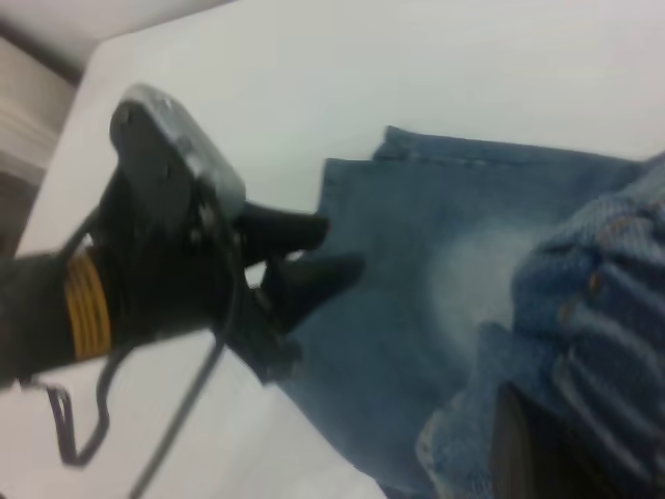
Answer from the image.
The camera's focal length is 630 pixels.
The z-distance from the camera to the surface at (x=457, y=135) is 415 millimetres.
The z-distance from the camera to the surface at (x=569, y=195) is 353 millimetres.
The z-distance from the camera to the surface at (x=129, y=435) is 538 millimetres.
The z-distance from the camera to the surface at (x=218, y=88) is 627 millimetres.
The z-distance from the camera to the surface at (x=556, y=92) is 379 millimetres.
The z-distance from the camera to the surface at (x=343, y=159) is 479 millimetres.
